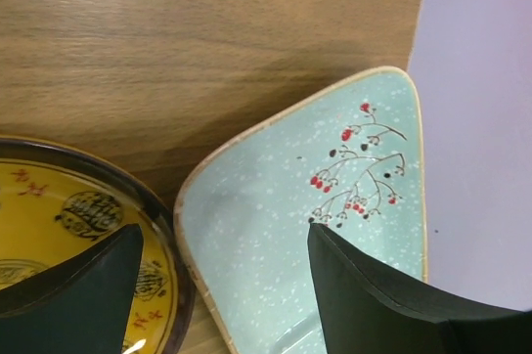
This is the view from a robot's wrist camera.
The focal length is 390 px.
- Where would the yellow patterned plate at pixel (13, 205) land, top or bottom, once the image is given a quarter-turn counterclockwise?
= bottom
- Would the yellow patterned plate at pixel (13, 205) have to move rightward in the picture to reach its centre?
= yes
